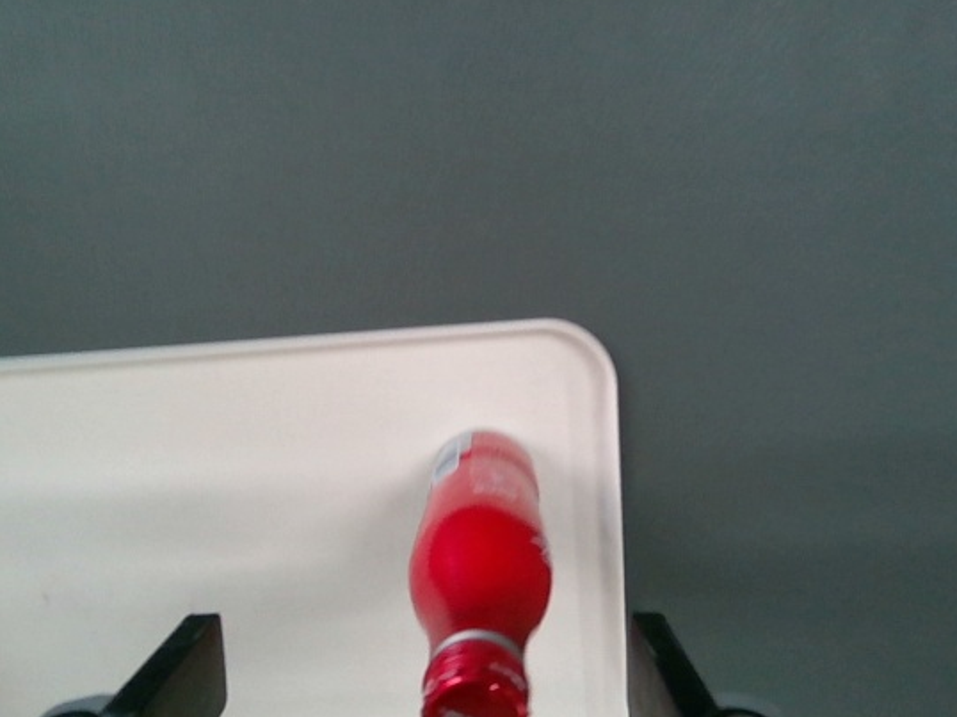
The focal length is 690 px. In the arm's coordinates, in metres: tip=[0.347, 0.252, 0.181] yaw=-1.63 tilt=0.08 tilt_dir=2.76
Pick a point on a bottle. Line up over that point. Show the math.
Bottle: at (479, 559)
Where the gripper would land: (452, 422)
Error right in the image ≈ 0.013 m
Error up in the image ≈ -0.011 m
Image right, in the arm's axes = (cos(yaw), sin(yaw)) = (cos(-1.63), sin(-1.63)) = (-0.059, -0.998)
Image up, in the arm's axes = (-sin(yaw), cos(yaw)) = (0.998, -0.059)
Move = error right * image right + error up * image up = 0.013 * (-0.059, -0.998) + (-0.011) * (0.998, -0.059) = (-0.012, -0.012) m
New position = tip + move = (0.347, 0.252) + (-0.012, -0.012) = (0.335, 0.240) m
Length of the move = sqrt((-0.012)^2 + (-0.012)^2) = 0.017 m
Lined up before the move (within 0.02 m)? 0.017 < 0.02, so yes
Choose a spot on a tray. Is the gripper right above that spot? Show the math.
Tray: at (80, 500)
Where the gripper would land: (452, 422)
Error right in the image ≈ -0.192 m
Error up in the image ≈ -0.038 m
Image right, in the arm's axes = (cos(yaw), sin(yaw)) = (cos(-1.63), sin(-1.63)) = (-0.059, -0.998)
Image up, in the arm's axes = (-sin(yaw), cos(yaw)) = (0.998, -0.059)
Move = error right * image right + error up * image up = -0.192 * (-0.059, -0.998) + (-0.038) * (0.998, -0.059) = (-0.027, 0.194) m
New position = tip + move = (0.347, 0.252) + (-0.027, 0.194) = (0.320, 0.446) m
Length of the move = sqrt((-0.027)^2 + 0.194^2) = 0.196 m
Lined up (within 0.02 m)? 0.196 >= 0.02, so no
